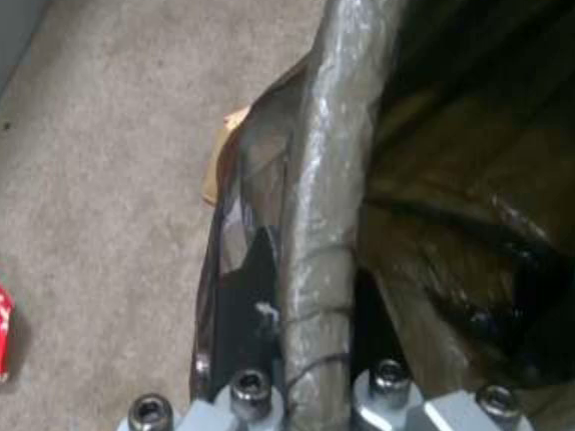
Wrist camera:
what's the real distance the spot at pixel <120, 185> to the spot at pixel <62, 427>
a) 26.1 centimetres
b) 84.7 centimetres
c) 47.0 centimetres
a)

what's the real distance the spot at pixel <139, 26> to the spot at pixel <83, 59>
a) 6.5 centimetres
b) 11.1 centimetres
b)

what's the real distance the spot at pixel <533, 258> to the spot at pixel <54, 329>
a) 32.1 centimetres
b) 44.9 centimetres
b)

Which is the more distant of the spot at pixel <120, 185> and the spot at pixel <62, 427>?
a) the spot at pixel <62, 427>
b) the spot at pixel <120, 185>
b)

